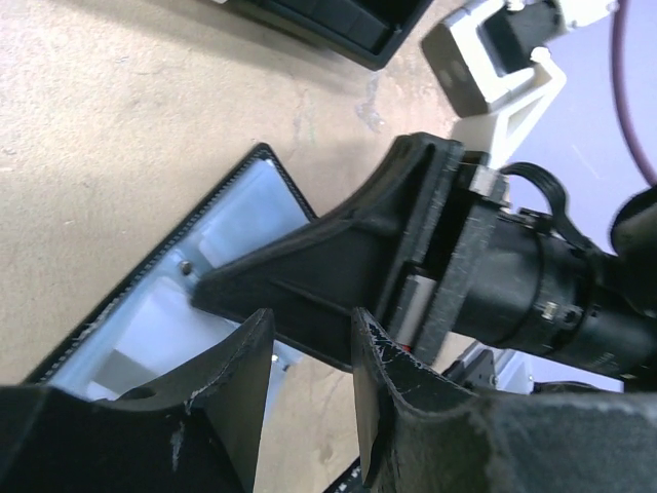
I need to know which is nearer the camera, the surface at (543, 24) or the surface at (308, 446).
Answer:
The surface at (543, 24).
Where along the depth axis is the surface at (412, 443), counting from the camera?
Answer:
Roughly 1.9 inches.
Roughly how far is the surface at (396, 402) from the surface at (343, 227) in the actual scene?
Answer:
Roughly 4.0 inches.
